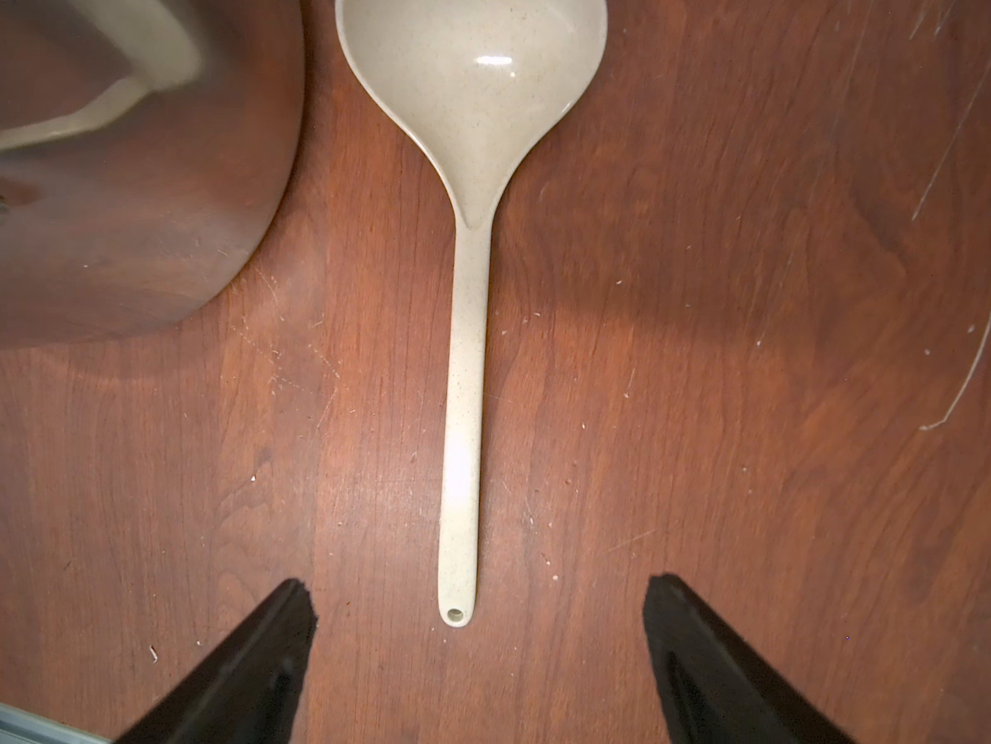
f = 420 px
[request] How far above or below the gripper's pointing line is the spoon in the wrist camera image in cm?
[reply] up by 11.3 cm
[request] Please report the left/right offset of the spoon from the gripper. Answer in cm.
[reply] left by 0.5 cm
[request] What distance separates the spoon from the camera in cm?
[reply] ~17.6 cm
